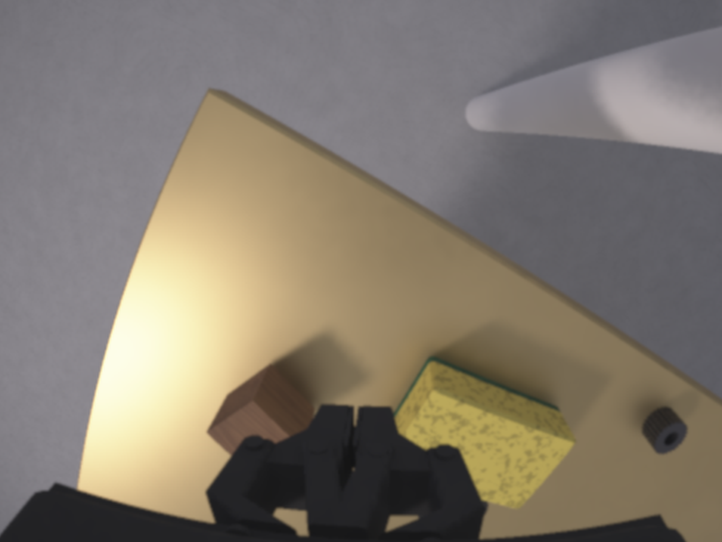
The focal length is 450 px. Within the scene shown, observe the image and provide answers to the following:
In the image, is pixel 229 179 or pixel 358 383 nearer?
pixel 229 179

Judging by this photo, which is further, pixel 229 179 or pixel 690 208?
pixel 690 208

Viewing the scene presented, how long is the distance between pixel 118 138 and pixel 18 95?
18.38 inches

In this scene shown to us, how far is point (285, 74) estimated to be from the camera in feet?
3.480

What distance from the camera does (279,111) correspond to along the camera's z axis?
3.580 ft

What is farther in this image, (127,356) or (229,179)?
(127,356)

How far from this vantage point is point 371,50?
1.030 m

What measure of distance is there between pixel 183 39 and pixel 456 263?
1141 mm

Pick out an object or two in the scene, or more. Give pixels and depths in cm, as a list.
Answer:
- cube (260, 411): 22.9 cm
- gear (662, 427): 24.8 cm
- sponge (486, 429): 22.9 cm

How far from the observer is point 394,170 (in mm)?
1120

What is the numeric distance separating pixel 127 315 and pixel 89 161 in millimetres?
1169

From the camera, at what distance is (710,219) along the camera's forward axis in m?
1.090

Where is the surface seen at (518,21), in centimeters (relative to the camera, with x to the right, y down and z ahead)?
(39.3, -63.4, 97.6)

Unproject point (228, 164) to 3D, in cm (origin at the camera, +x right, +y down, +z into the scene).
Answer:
(-7.2, -5.6, 23.1)

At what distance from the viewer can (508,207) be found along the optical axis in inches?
44.47

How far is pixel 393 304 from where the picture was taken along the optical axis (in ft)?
0.819

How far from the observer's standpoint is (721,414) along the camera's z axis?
26.5 cm

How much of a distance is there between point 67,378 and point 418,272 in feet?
5.498
